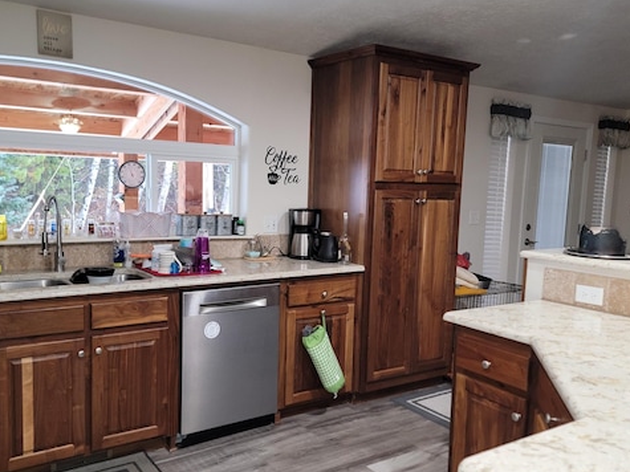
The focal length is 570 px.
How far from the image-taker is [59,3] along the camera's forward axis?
295 cm

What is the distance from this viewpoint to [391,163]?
367 cm

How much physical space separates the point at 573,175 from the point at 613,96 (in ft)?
2.72

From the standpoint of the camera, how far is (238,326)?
306cm

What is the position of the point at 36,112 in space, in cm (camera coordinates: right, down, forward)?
(-157, -70, 316)

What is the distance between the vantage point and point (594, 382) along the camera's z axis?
1.53m

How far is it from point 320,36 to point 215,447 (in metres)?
2.53

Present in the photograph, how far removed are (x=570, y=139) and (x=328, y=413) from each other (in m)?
4.00

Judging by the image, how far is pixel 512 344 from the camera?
208 cm

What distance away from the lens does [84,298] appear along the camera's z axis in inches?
103

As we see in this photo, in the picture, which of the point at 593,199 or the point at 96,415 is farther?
the point at 593,199

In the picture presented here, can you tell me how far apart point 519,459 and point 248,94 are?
3125 millimetres

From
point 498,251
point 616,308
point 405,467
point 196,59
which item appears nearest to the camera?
point 616,308

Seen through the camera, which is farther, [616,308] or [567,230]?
[567,230]

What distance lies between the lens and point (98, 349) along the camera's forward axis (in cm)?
267

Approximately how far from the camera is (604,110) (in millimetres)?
6088

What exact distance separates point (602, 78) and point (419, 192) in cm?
249

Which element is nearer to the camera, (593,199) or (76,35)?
(76,35)

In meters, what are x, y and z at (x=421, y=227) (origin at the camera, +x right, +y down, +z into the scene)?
(0.71, -0.06, 3.86)

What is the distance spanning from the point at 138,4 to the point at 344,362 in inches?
94.0

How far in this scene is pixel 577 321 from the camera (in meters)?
2.24

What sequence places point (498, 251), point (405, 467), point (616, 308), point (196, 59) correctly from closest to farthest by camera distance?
point (616, 308) < point (405, 467) < point (196, 59) < point (498, 251)

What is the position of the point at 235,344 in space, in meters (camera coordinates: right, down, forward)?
(-0.43, 0.59, 3.07)
